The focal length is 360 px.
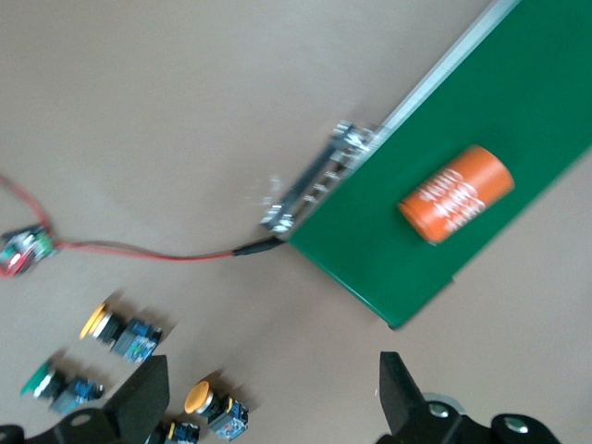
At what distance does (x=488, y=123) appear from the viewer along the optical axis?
11.96 inches

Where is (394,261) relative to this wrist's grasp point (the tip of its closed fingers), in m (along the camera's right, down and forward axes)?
(0.101, -0.029, 0.177)

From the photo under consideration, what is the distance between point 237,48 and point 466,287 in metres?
0.372

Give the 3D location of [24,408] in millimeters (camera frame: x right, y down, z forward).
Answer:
(-348, 232, 453)

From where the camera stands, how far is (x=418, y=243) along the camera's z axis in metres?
0.336

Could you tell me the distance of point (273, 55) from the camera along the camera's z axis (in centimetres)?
34.5

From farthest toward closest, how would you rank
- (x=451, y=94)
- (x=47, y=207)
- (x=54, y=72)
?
(x=47, y=207), (x=54, y=72), (x=451, y=94)

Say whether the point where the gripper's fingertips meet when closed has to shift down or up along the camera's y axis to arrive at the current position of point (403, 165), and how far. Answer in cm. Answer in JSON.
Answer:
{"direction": "up", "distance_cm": 11.5}

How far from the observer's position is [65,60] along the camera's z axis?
33.4 cm

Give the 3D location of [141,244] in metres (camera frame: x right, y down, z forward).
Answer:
(-0.173, 0.021, 0.395)

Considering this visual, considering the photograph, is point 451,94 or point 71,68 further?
point 71,68

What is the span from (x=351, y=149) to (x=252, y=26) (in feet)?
0.486

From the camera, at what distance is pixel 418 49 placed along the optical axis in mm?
350

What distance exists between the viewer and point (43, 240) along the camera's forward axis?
0.375 meters

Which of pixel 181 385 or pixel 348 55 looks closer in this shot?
pixel 348 55

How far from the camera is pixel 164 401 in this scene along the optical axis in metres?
0.145

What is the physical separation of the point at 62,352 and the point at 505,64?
557 millimetres

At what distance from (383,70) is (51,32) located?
313mm

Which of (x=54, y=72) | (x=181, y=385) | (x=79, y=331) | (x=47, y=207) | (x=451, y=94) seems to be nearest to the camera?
(x=451, y=94)

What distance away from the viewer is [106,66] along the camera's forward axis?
0.338 m

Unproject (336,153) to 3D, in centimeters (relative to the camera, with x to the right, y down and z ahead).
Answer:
(3.4, -6.7, 33.2)

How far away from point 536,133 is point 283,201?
229 millimetres

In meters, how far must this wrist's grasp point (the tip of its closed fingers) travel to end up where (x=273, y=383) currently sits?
0.331

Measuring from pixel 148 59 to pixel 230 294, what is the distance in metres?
0.260

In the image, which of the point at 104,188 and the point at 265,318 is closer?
the point at 104,188

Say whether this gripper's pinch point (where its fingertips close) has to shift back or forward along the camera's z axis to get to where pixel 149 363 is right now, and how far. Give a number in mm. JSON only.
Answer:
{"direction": "back", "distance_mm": 26}

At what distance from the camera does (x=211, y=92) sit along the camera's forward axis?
351 mm
